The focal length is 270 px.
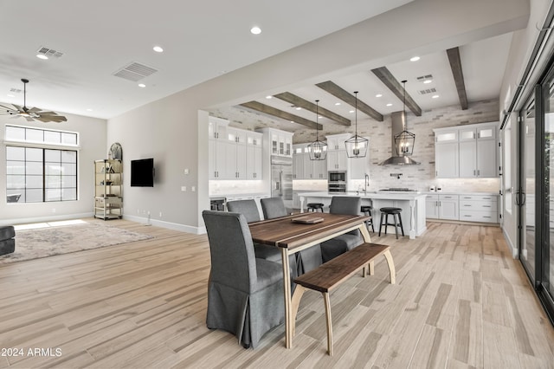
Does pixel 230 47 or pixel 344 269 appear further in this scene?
pixel 230 47

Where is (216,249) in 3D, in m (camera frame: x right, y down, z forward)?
(-0.49, 0.53, 2.21)

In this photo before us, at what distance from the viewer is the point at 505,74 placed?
16.8ft

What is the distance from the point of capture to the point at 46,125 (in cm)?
827

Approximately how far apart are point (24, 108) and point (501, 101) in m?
10.1

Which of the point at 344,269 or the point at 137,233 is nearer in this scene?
the point at 344,269

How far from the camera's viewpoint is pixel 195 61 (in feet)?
16.0

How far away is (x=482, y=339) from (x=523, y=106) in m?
3.40

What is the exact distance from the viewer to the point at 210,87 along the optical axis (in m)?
5.88

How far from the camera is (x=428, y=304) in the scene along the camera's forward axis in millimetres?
2701

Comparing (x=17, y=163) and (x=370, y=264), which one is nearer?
(x=370, y=264)

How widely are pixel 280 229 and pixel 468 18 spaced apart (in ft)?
10.1

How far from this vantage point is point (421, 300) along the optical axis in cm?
279

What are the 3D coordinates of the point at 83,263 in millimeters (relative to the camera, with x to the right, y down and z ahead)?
(-2902, 1188, 4102)

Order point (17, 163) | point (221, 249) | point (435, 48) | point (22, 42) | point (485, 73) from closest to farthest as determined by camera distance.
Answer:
point (221, 249) < point (435, 48) < point (22, 42) < point (485, 73) < point (17, 163)

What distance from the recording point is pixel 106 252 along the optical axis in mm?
4746

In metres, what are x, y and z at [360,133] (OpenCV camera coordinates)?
(2.88, -1.75, 9.44)

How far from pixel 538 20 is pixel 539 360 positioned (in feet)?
8.15

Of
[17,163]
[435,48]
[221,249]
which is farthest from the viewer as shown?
[17,163]

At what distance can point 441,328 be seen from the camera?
2258mm

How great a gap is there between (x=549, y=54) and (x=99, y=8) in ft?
15.5

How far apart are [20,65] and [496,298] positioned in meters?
8.03

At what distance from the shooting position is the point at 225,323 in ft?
7.22
